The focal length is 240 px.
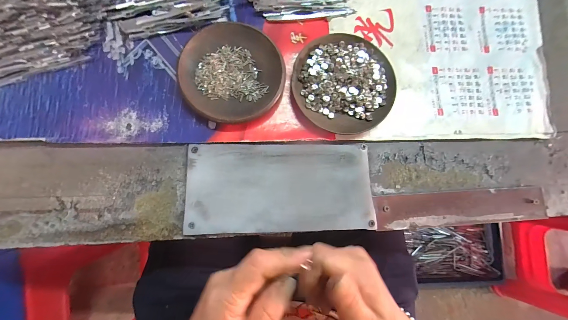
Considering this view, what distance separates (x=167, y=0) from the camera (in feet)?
0.88

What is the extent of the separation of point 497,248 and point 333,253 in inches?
42.89

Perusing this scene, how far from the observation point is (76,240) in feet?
0.81

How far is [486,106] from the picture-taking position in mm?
297

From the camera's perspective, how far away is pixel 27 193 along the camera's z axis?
0.814ft

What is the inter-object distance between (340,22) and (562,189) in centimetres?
33.5

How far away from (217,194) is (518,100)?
1.249 ft

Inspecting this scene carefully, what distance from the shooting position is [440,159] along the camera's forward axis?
28.4 cm

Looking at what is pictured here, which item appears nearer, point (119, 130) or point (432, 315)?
point (119, 130)

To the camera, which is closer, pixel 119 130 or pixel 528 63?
pixel 119 130

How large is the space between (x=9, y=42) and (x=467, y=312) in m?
1.40

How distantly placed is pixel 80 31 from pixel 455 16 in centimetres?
44.7

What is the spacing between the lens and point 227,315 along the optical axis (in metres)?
0.17

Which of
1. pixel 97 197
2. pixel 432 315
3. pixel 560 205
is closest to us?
pixel 97 197

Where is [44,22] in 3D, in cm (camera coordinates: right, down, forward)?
(-24.5, -14.1, 24.7)

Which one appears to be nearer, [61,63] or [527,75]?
[61,63]

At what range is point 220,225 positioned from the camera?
24.9cm

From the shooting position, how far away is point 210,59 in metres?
0.27

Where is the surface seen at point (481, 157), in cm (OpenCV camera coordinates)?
(23.6, -0.3, 28.8)

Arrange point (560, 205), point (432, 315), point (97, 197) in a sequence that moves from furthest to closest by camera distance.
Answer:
point (432, 315), point (560, 205), point (97, 197)

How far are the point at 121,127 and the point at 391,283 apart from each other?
0.42 meters

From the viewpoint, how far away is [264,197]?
256 mm

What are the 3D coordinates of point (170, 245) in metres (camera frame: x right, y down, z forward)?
(-0.181, 0.136, 0.384)
